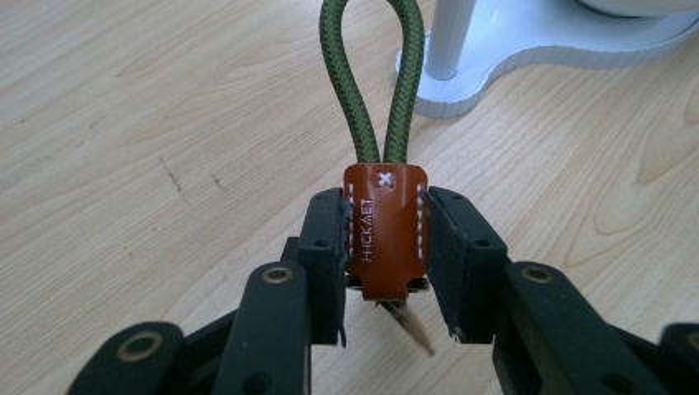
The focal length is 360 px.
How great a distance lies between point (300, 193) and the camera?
0.694 feet

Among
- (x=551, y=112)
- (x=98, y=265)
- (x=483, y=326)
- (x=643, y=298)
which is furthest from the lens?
(x=551, y=112)

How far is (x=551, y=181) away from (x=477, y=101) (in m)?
0.066

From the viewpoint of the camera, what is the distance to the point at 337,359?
177 mm

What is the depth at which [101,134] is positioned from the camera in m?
0.233

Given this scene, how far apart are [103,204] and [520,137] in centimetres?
25.7

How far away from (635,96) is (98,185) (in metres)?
0.342

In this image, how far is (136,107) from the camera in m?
0.239

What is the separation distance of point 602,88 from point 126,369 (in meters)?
0.281

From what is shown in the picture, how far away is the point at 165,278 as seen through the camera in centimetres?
19.7

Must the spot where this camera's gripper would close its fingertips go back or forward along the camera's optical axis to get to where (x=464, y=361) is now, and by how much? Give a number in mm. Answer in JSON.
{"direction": "forward", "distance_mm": 61}

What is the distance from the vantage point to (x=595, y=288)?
0.602ft

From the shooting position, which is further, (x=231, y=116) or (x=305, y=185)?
(x=231, y=116)

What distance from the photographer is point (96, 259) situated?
0.202 meters

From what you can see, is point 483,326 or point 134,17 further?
point 134,17

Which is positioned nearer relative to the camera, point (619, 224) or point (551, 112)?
point (619, 224)

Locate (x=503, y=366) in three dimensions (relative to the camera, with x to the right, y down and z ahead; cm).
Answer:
(3.1, 3.4, 7.2)

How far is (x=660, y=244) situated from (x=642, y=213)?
0.060 feet

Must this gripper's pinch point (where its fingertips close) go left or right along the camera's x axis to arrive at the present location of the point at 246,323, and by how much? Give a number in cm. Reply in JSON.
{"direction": "left", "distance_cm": 2.7}

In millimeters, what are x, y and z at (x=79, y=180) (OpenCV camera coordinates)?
(-168, -11, 222)

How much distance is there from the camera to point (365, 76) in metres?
0.241

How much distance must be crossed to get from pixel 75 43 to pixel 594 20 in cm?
36.6

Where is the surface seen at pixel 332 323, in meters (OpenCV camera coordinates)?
(-0.004, 0.027, 0.078)

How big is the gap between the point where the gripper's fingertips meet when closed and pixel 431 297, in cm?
9.1

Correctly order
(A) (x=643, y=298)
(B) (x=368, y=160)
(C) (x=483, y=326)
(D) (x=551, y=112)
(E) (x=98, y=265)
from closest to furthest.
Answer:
(C) (x=483, y=326)
(B) (x=368, y=160)
(A) (x=643, y=298)
(E) (x=98, y=265)
(D) (x=551, y=112)

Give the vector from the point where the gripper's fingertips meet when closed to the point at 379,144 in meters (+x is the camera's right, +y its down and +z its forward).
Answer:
(0.009, -0.041, 0.107)

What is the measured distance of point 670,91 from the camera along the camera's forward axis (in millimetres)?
226
